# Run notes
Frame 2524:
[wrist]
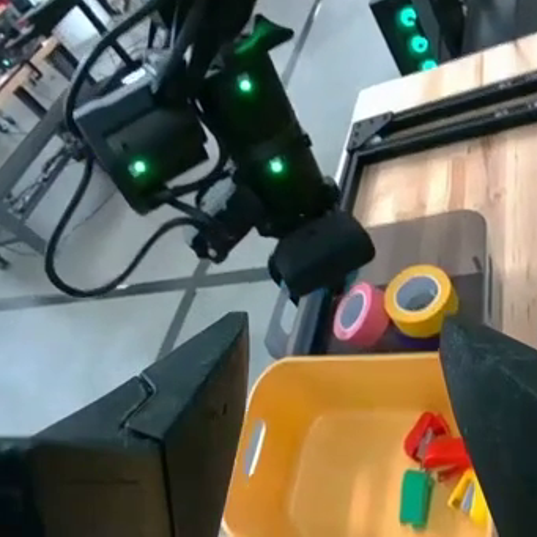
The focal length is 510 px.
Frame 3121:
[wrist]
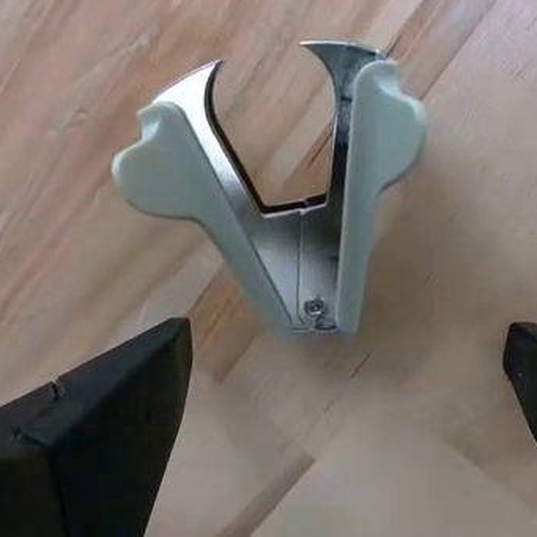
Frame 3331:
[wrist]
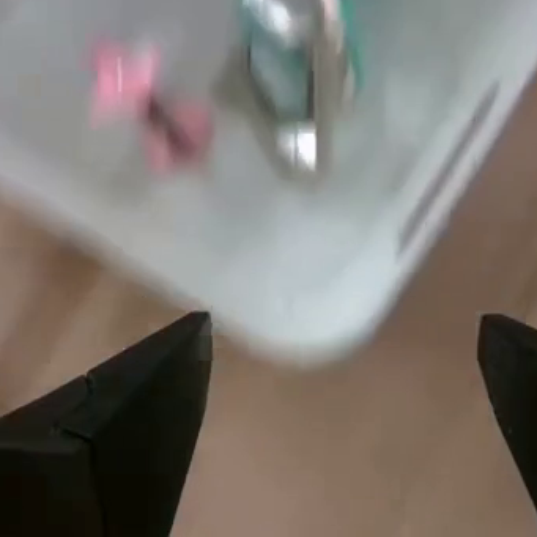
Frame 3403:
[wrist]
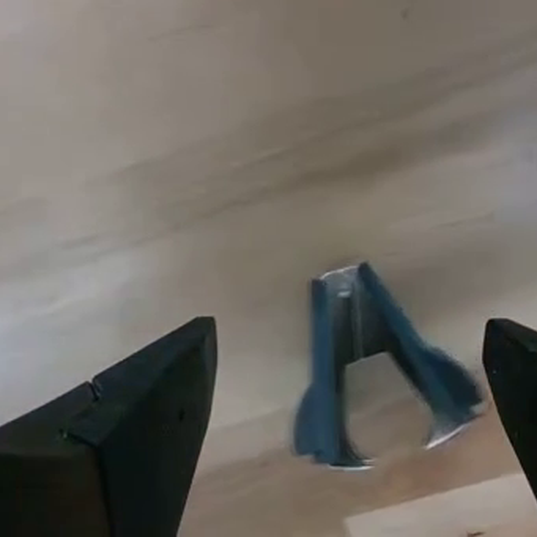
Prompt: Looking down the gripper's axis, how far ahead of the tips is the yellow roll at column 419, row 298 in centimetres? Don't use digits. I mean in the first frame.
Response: thirty-two centimetres

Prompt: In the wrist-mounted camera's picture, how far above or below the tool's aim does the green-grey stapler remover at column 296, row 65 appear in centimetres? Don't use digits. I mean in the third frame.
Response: up: six centimetres

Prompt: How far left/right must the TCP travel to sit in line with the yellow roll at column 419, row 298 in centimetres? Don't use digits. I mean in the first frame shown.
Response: right: nine centimetres

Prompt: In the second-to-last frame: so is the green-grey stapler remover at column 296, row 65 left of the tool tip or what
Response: yep

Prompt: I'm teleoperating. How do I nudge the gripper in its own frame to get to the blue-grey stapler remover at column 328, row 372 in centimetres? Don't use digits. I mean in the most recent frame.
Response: left: zero centimetres, then down: two centimetres, then forward: three centimetres

